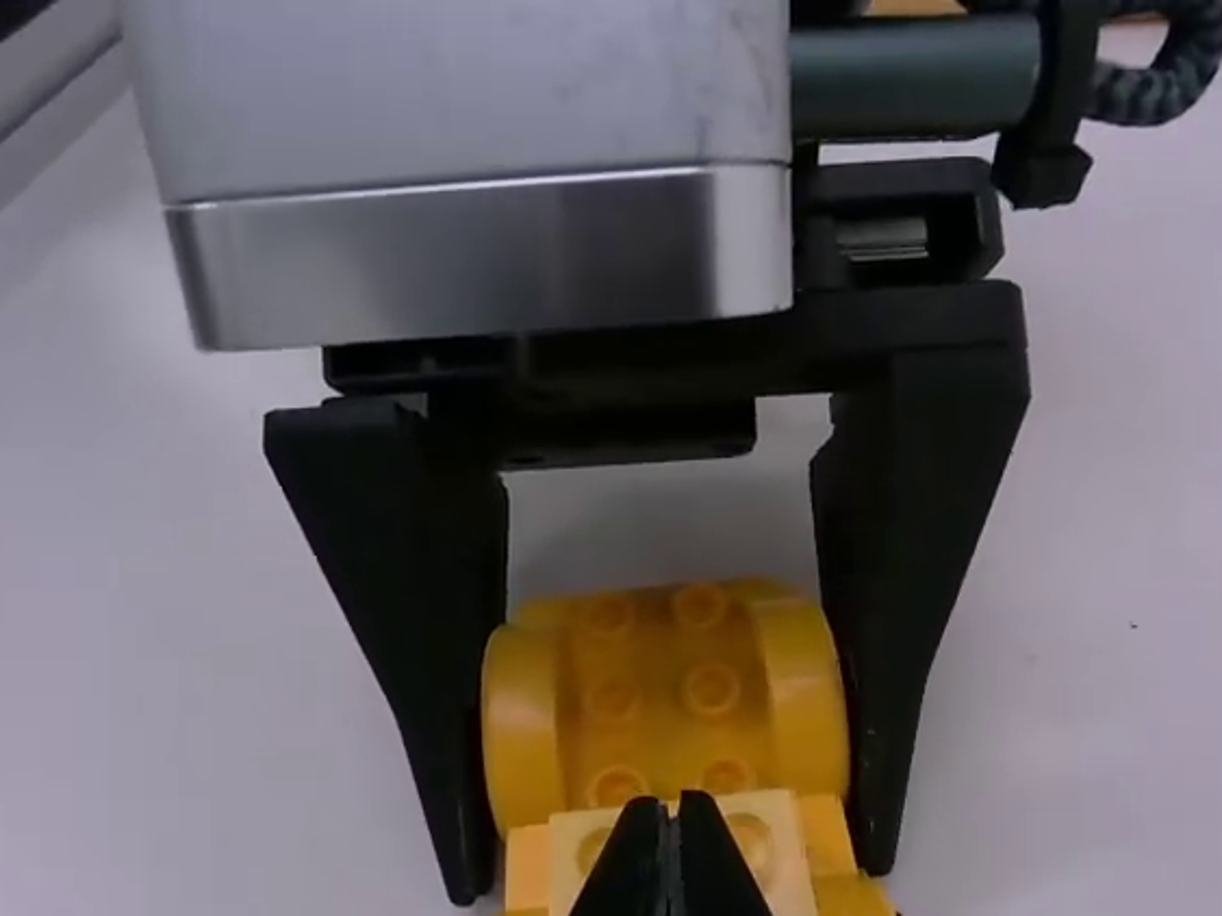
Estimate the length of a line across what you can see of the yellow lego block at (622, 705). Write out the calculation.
Actual size ≈ 5.4 cm
Edge pixels: (483, 722), (839, 680)
Size in the image = √((839 − 483)² + (722 − 680)²) = 358 px
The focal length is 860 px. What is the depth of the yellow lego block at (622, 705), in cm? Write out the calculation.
Depth = focal length × actual size ÷ size in the image = 860 × 5.4 ÷ 358 = 13.0 cm
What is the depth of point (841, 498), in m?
0.143
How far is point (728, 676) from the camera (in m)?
0.134
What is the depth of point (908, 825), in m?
0.146
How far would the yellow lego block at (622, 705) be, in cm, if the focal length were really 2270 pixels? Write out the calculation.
Depth = focal length × actual size ÷ size in the image = 2270 × 5.4 ÷ 358 = 34.2 cm
